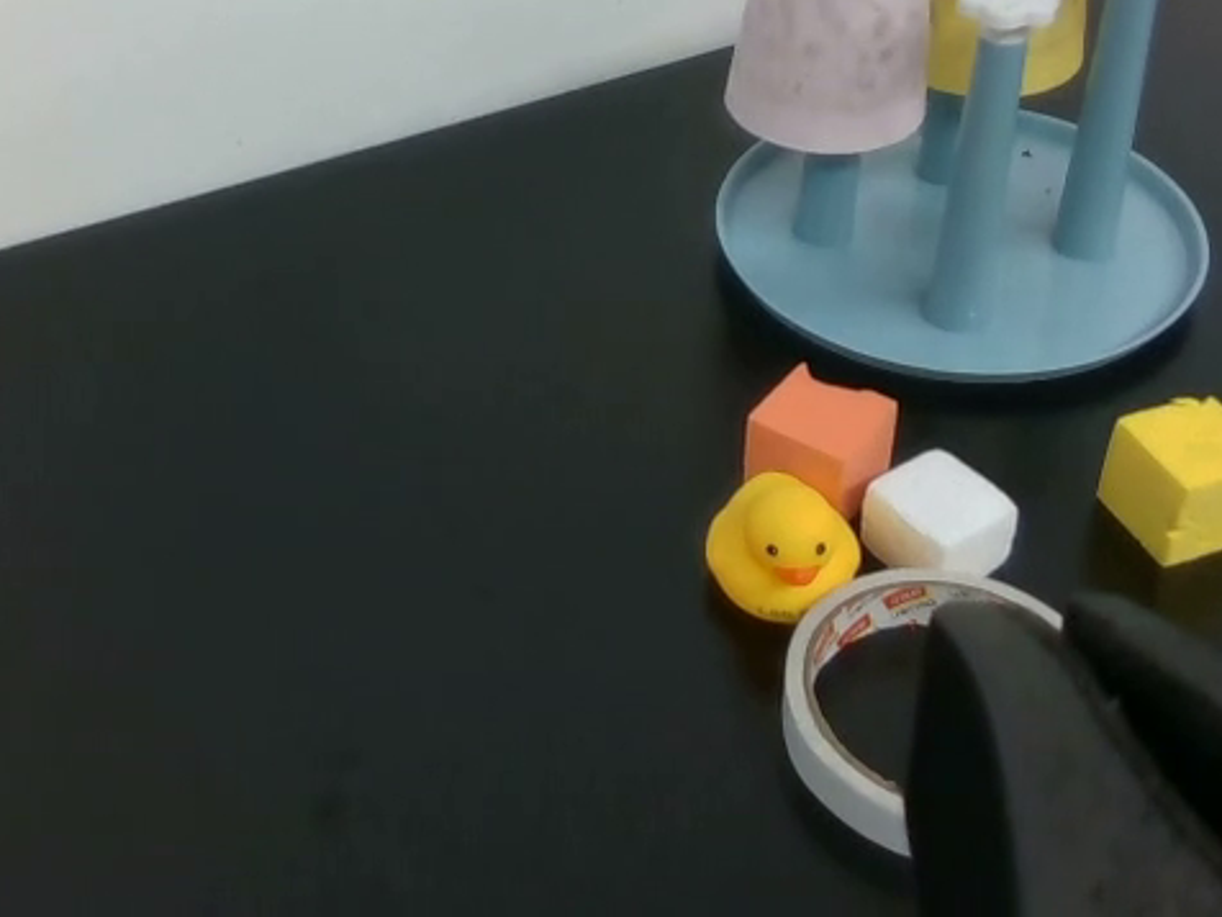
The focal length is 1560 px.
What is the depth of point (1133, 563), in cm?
50.9
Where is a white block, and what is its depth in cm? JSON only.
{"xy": [935, 517], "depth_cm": 50.1}
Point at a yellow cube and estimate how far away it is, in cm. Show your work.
Position in the image: (1179, 481)
Edges: (1180, 399), (1180, 561)
Size in the image = 561 - 399 = 162 px
Physical size ≈ 5.3 cm
Distance = focal length · physical size / size in the image = 1560 · 5.3 / 162 = 51.0 cm
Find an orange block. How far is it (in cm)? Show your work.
Position in the image: (815, 430)
Edges: (753, 414), (890, 465)
Size in the image = √((890 - 753)² + (465 - 414)²) = 146 px
Physical size ≈ 4.9 cm
Distance = focal length · physical size / size in the image = 1560 · 4.9 / 146 = 52.4 cm
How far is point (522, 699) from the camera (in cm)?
47.4
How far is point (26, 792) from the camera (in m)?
0.46
